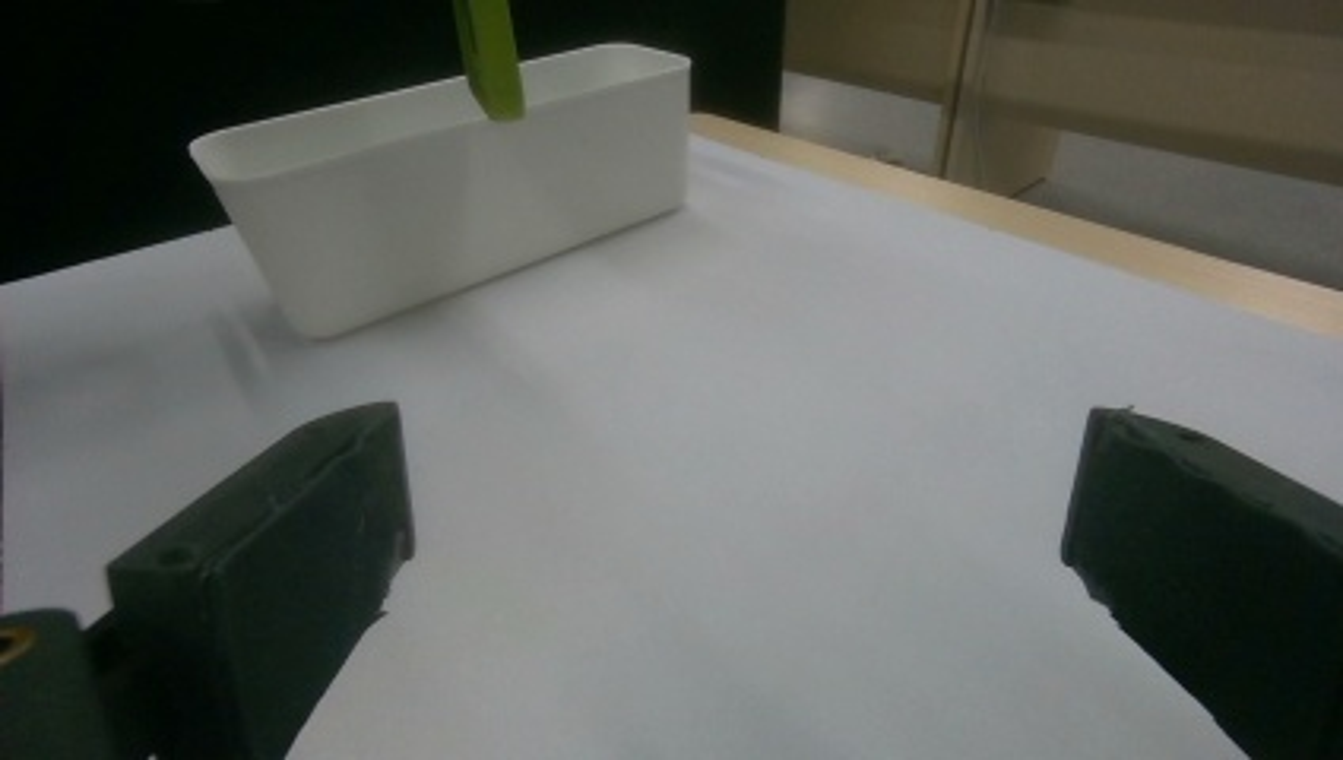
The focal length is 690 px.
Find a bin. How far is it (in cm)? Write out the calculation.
Pixel: (460, 175)
Opposite edges: (246, 240), (685, 142)
Span in pixels = sqrt((685 - 246)^2 + (240 - 142)^2) = 450 px
Real span ≈ 25.3 cm
Depth = focal length * real span / span in pixels = 690 * 25.3 / 450 = 38.8 cm
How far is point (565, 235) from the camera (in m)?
0.42
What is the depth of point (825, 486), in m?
0.26
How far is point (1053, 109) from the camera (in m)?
1.52
